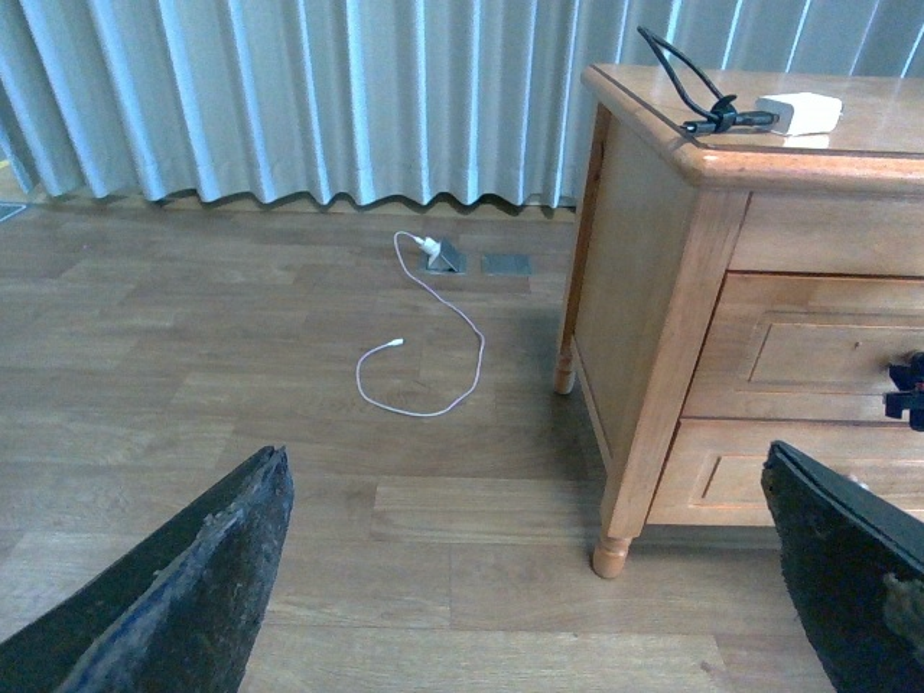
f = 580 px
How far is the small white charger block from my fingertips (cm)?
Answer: 43.5
